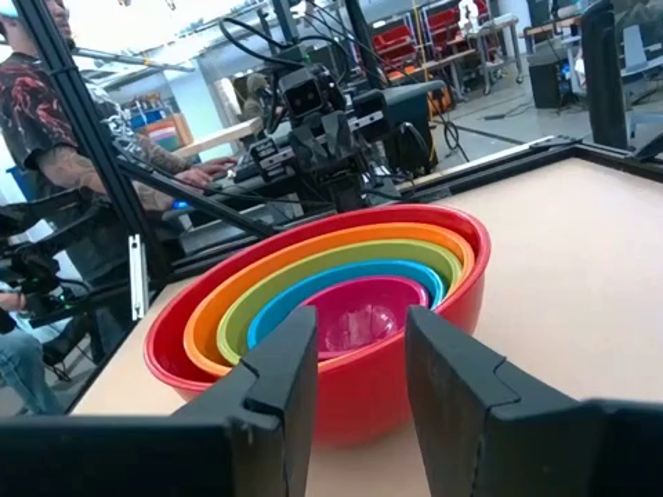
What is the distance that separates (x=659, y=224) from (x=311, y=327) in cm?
47.5

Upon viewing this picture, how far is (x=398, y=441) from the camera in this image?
302mm

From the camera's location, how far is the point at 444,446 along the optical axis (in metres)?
0.079

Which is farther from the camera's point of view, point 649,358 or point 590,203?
point 590,203

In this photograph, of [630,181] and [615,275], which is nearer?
[615,275]

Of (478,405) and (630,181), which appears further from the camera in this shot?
(630,181)

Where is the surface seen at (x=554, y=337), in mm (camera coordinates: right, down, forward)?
(168, 67, 347)

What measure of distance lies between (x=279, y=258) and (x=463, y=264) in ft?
0.583

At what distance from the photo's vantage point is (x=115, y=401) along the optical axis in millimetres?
457

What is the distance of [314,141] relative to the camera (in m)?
0.536

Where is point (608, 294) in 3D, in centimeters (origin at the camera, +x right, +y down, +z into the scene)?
(22.3, 3.7, 37.3)

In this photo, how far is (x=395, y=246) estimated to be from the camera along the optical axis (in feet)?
1.265

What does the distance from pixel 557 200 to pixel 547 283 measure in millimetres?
191

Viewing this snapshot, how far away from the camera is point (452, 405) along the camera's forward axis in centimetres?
7.4

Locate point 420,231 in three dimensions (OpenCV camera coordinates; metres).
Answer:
(0.072, -0.014, 0.372)

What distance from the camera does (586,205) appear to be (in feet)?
1.725

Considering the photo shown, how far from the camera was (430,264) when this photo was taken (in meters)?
0.356

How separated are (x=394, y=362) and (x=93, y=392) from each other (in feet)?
1.353

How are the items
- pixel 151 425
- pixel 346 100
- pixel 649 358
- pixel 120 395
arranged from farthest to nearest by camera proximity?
pixel 346 100
pixel 120 395
pixel 649 358
pixel 151 425

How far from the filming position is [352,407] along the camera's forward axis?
234 millimetres

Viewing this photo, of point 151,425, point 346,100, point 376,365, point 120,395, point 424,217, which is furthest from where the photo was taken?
point 346,100

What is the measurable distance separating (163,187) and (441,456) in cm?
72.0

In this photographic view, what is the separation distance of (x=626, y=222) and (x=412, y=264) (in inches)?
10.05
